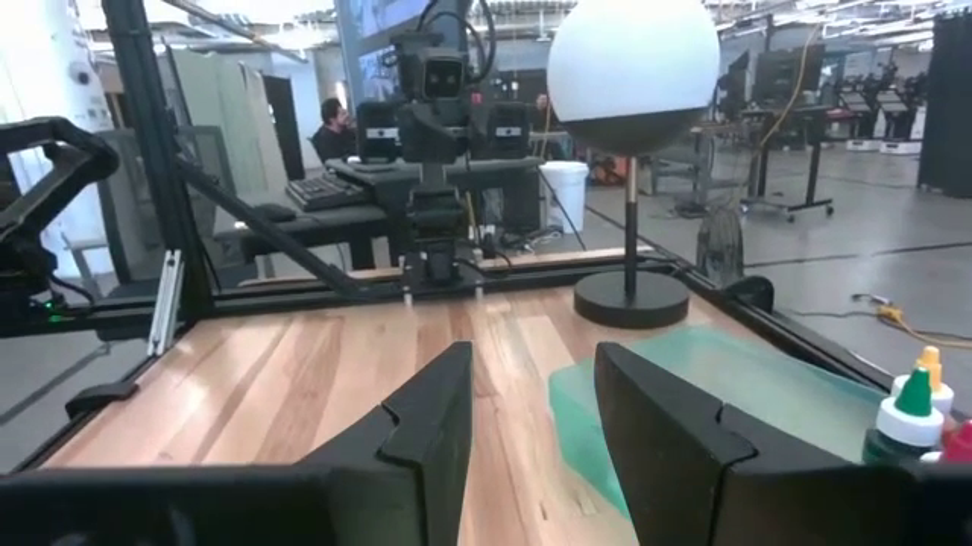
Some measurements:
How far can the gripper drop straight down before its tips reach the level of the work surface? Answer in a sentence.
I'd estimate 8.8 inches.
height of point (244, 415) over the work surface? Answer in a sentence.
Its height is 0.0 inches.
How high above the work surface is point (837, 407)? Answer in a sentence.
It's 1.4 inches up.
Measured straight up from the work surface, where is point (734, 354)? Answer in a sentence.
Its height is 2.0 inches.
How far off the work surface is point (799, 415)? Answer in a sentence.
Its height is 0.7 inches.
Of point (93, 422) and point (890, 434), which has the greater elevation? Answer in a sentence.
Point (890, 434) is higher.
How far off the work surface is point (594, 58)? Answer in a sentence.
Its height is 12.4 inches.
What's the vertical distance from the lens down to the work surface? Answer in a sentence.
The camera is at 10.9 inches.
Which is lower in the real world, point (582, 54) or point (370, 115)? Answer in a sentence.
It's point (370, 115).
